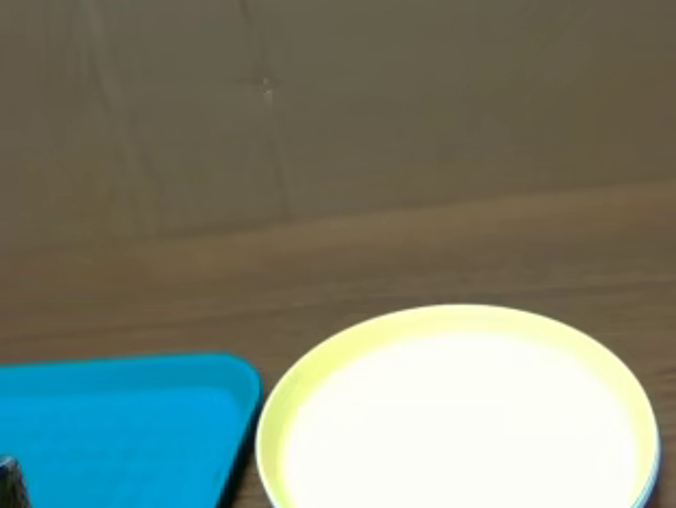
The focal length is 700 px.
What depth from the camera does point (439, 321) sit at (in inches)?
15.94

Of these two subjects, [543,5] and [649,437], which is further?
[543,5]

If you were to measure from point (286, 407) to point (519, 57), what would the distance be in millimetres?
349

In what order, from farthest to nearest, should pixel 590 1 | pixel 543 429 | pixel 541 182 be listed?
pixel 541 182 → pixel 590 1 → pixel 543 429

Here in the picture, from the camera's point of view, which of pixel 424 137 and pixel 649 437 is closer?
pixel 649 437

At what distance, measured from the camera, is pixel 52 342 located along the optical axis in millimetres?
531

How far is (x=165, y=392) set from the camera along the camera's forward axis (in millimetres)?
440

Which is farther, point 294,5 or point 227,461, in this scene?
point 294,5

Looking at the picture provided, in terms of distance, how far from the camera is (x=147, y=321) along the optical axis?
0.533 meters

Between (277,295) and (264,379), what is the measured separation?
0.334 feet

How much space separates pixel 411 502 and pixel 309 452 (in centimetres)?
5.8

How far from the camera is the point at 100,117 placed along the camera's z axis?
0.643 meters

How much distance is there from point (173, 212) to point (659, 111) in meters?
0.438

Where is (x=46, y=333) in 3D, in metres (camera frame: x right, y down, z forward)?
(-0.224, 0.061, 0.547)

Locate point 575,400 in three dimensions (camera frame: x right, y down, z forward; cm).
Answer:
(11.9, 7.3, 34.7)

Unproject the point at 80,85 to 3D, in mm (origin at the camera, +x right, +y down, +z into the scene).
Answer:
(-230, -151, 632)

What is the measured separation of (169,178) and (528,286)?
353mm

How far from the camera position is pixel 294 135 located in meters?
0.617

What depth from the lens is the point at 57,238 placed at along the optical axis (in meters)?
0.709

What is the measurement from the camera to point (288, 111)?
1.996 ft

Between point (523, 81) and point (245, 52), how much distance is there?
23.3cm

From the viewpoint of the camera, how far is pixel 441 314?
40.6 centimetres

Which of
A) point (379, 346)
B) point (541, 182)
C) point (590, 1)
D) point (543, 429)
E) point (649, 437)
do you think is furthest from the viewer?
point (541, 182)
